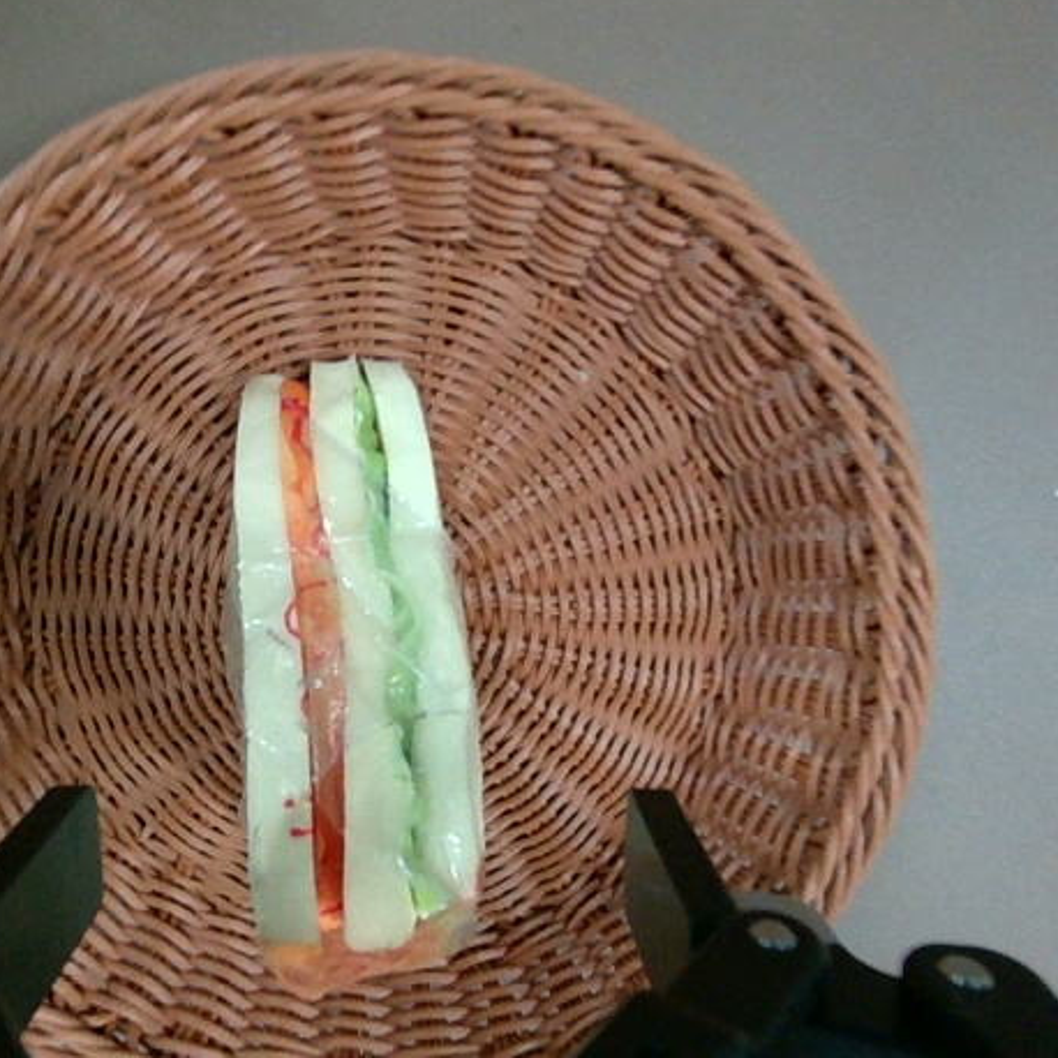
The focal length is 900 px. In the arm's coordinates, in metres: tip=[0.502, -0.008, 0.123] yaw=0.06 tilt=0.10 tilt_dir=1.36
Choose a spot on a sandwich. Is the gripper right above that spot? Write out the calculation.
Sandwich: at (349, 687)
Where the gripper would land: (372, 775)
Error right in the picture ≈ -0.004 m
Error up in the picture ≈ 0.015 m
Picture right, in the arm's axes = (cos(yaw), sin(yaw)) = (cos(0.06), sin(0.06)) = (0.998, 0.060)
Picture up, in the arm's axes = (-sin(yaw), cos(yaw)) = (-0.060, 0.998)
Move = error right · picture right + error up · picture up = -0.004 · (0.998, 0.060) + 0.015 · (-0.060, 0.998) = (-0.005, 0.015) m
Goal = tip + move = (0.502, -0.008) + (-0.005, 0.015) = (0.497, 0.007) m
Length of the move = √((-0.005)² + 0.015²) = 0.016 m
Lined up (within 0.02 m)? 0.016 < 0.02, so yes
